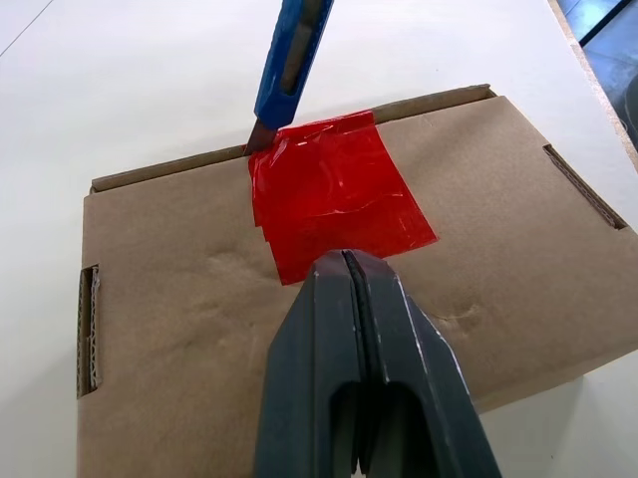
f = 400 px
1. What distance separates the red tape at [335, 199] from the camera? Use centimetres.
12.1 cm
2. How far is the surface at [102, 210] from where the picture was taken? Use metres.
0.122 m
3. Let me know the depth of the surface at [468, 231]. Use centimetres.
11.1 cm
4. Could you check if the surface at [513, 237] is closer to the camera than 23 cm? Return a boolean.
True
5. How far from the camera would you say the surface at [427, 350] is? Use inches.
2.4 in
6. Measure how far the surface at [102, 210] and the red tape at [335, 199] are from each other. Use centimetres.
7.3 cm
